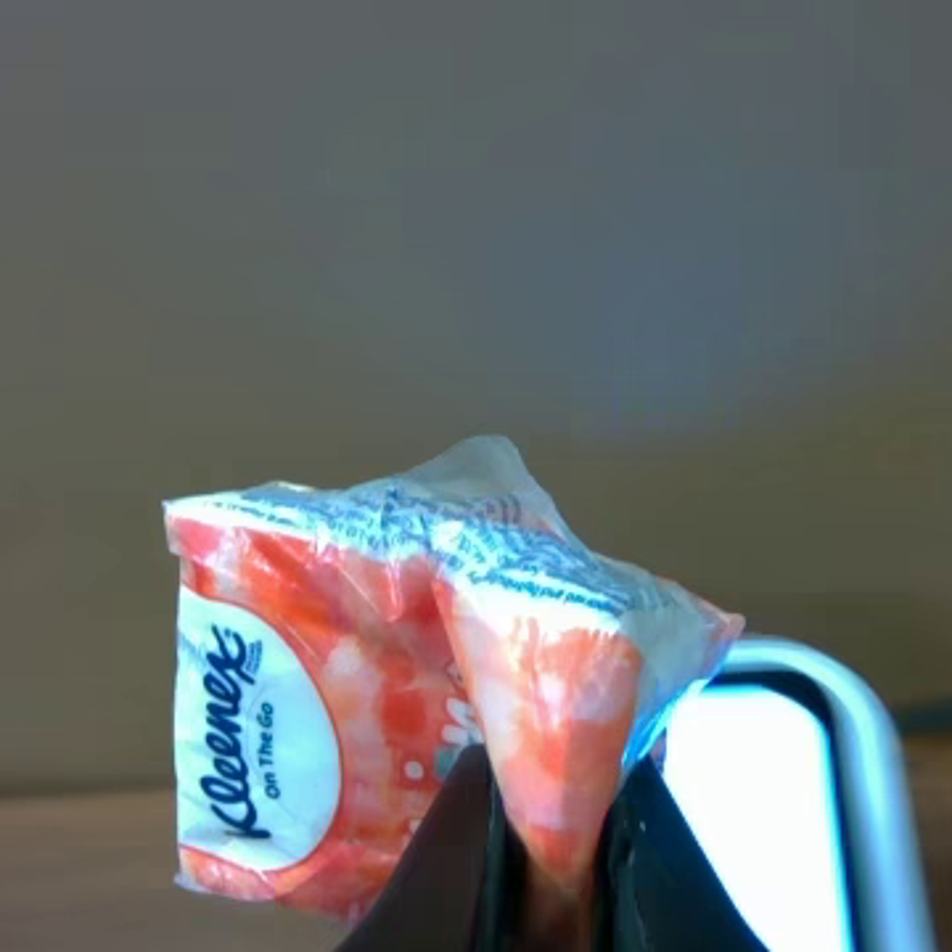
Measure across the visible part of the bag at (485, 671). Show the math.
True size ≈ 6.8 cm
Edges: (176, 702), (729, 647)
Size in pixels = √((729 − 176)² + (702 − 647)²) = 556 px
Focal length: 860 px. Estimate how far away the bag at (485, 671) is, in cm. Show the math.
Depth = focal length × true size / size in pixels = 860 × 6.8 / 556 = 10.5 cm
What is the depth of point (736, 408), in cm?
21.6
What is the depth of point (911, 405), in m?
0.211
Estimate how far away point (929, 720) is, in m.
0.266
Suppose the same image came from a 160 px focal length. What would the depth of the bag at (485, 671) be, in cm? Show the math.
Depth = focal length × true size / size in pixels = 160 × 6.8 / 556 = 2.0 cm
